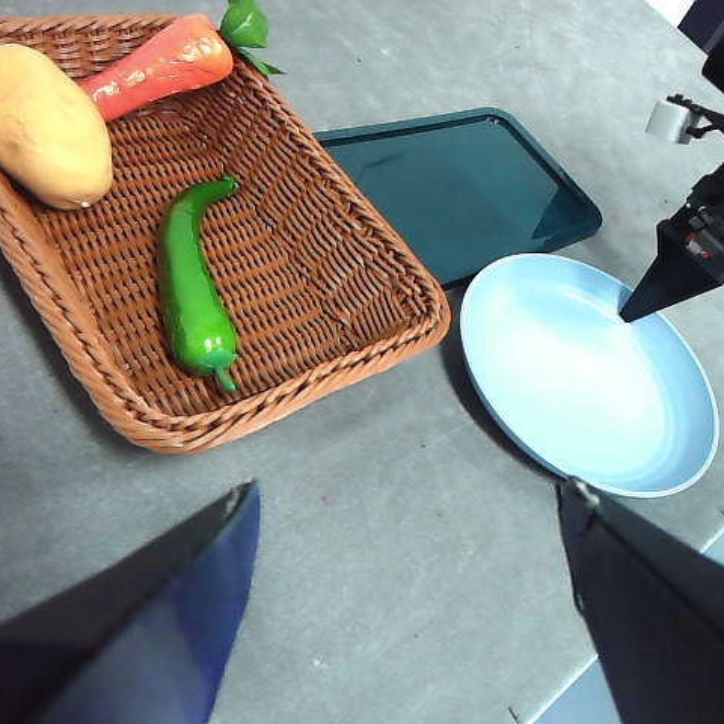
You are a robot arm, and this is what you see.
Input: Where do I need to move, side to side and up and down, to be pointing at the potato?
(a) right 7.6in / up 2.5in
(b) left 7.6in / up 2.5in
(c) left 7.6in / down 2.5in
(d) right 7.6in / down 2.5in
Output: b
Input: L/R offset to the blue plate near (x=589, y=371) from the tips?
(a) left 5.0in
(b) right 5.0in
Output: b
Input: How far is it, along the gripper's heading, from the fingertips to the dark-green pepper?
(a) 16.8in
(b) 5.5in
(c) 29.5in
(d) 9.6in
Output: d
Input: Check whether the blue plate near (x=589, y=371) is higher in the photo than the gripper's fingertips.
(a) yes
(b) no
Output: a
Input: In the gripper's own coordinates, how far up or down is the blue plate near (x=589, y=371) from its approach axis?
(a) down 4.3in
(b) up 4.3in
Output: a
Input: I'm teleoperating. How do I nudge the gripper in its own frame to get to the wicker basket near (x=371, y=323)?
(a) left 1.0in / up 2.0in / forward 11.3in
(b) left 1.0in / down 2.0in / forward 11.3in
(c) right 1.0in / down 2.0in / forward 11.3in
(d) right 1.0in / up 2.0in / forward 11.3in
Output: b
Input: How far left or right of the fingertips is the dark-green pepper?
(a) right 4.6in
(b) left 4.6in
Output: b
